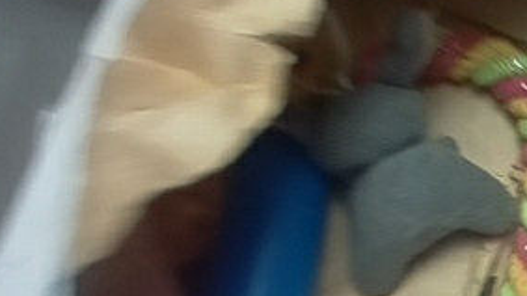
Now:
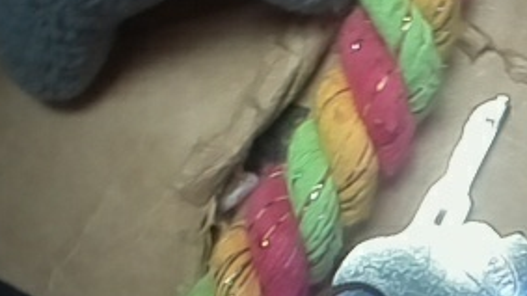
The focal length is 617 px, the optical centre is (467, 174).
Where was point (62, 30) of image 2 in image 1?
[393, 265]
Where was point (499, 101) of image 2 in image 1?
out of view
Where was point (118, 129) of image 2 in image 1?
out of view
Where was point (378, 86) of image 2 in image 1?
out of view
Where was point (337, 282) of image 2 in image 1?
out of view
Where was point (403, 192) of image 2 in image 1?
out of view
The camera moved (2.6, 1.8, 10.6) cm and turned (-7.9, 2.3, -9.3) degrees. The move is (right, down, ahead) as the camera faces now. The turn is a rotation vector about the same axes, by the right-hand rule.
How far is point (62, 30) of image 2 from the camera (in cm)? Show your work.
Same point in image 1: (393, 265)
Lens distortion: too large to triangulate
Estimated depth ≈ 8.6 cm
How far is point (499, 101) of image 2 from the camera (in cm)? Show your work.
Same point in image 1: out of view, so can't triangulate
Estimated depth ≈ 11.2 cm
